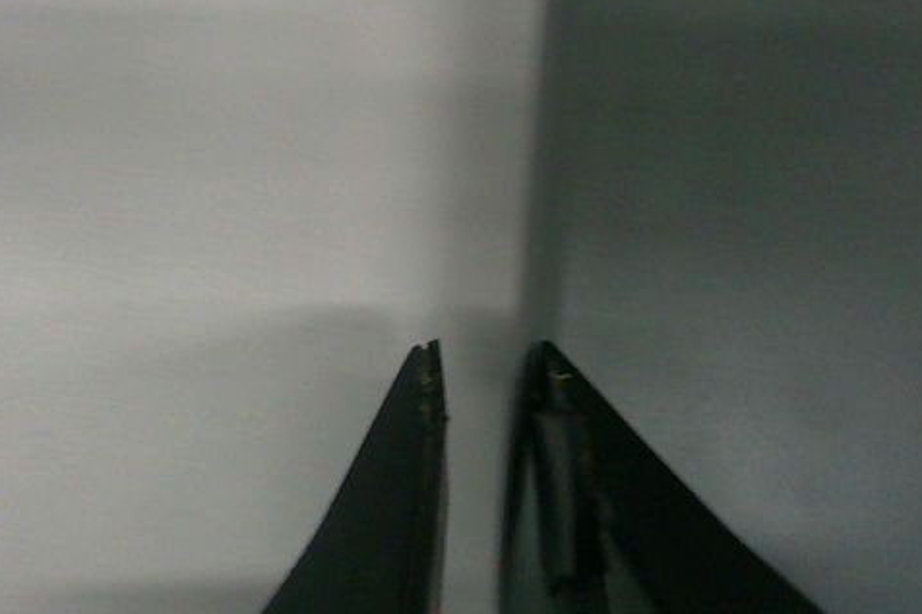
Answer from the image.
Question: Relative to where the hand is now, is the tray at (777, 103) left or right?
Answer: From what I can see, right.

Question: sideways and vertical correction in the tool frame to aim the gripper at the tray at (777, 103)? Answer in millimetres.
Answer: It's 42 millimetres right and 26 millimetres up.

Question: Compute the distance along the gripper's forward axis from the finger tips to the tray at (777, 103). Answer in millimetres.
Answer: 24 millimetres along the approach axis.

